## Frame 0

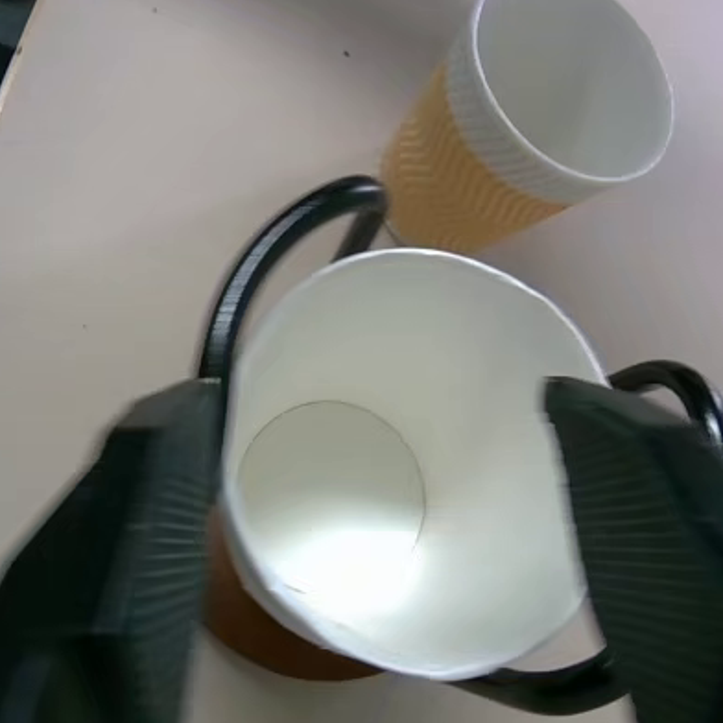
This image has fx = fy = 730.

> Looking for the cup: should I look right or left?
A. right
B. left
A. right
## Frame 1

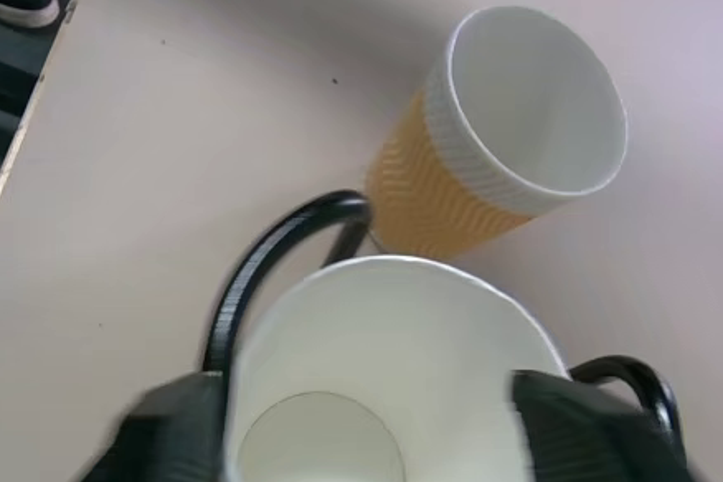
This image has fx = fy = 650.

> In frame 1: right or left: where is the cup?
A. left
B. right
B. right
